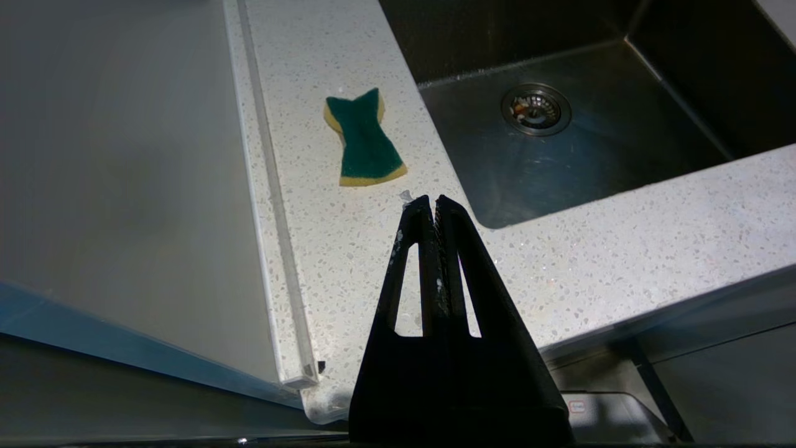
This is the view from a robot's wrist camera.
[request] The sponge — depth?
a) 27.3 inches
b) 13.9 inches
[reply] b)
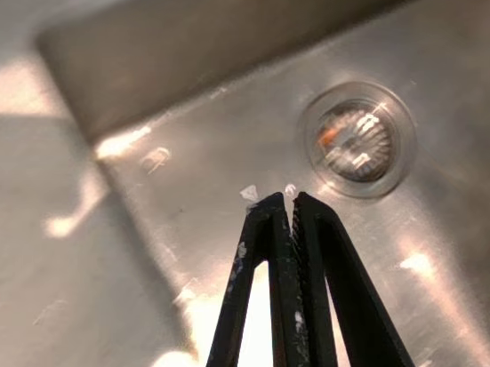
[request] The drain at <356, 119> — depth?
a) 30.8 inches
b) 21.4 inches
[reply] b)
